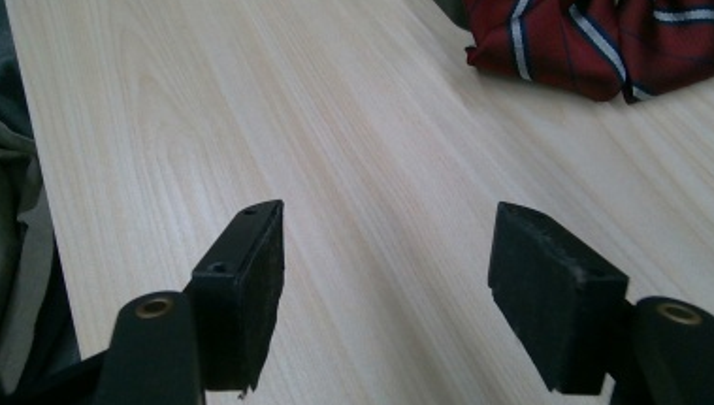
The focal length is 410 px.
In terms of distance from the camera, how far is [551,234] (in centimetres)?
8.3

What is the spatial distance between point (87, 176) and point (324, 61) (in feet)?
0.449

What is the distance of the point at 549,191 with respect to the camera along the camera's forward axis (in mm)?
177

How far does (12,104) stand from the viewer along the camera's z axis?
0.969ft

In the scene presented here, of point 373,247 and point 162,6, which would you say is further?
point 162,6

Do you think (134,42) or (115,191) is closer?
(115,191)

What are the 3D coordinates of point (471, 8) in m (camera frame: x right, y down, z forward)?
(0.050, -0.084, 0.177)

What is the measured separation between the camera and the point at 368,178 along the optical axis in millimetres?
188

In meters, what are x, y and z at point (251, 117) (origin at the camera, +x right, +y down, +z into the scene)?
(-0.054, -0.043, 0.207)

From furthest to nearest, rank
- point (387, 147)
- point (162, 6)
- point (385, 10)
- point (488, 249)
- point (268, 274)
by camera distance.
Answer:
point (162, 6)
point (385, 10)
point (387, 147)
point (488, 249)
point (268, 274)

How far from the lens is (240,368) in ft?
0.243

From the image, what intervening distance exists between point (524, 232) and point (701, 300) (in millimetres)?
122

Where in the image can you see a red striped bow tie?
(600,31)

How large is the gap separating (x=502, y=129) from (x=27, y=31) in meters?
0.291

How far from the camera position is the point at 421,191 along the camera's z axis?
183 millimetres

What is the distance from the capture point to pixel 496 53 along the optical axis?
0.180 metres

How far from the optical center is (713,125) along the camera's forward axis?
0.179m

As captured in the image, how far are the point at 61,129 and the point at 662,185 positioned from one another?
29.6cm
